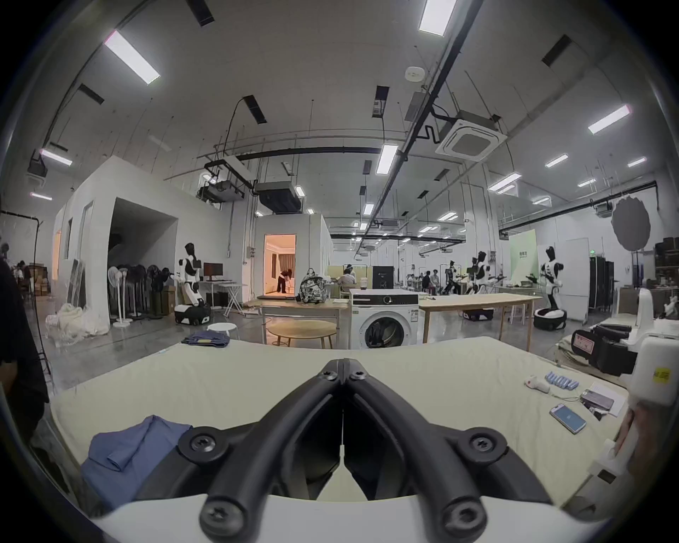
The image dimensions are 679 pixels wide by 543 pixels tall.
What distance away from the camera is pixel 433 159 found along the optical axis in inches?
245.98

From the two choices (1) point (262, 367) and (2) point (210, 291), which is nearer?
(1) point (262, 367)

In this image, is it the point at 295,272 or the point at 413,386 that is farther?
the point at 295,272

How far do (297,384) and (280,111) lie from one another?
6100 millimetres

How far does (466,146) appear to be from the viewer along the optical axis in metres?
2.69

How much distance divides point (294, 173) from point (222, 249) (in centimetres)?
430.3

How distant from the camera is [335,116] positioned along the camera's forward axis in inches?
177.27

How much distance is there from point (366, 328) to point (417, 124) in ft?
11.60

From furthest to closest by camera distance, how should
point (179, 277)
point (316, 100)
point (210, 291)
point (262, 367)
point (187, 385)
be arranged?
point (210, 291), point (316, 100), point (179, 277), point (262, 367), point (187, 385)

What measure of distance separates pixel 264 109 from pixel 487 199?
25.613 feet

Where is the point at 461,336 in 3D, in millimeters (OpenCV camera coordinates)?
(2130, 1125, 3004)

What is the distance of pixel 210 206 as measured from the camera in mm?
5196

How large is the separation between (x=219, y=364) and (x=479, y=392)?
1.10 m

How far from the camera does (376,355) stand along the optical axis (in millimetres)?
1046

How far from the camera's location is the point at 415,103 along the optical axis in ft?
12.06

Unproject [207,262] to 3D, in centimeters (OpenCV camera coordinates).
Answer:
(-393.2, -29.9, 518.0)

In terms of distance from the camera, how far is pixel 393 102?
150.65 inches

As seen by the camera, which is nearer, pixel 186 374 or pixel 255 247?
pixel 186 374

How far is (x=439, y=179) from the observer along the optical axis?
7.51m

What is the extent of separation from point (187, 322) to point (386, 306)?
139.45 inches

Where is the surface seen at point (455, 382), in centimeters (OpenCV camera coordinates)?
(47.5, 45.3, 66.0)

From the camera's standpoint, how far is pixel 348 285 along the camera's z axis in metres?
6.46

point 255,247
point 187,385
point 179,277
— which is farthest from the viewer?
point 255,247
